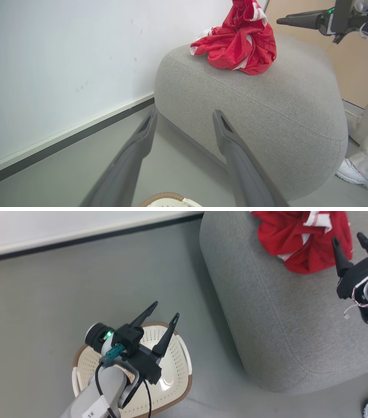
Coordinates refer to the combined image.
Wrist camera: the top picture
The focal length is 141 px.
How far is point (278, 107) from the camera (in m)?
0.305
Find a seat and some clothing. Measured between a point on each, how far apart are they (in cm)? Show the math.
Seat: at (258, 115), depth ~ 31.5 cm
Clothing: at (238, 45), depth ~ 32.6 cm
Gap across the image ~ 16.7 cm
Depth gap = 32.6 - 31.5 = 1.1 cm
Distance = sqrt(gap across the image**2 + depth gap**2) = sqrt(16.7**2 + 1.1**2) = 16.7 cm
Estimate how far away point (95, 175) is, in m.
0.417
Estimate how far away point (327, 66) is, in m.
0.524
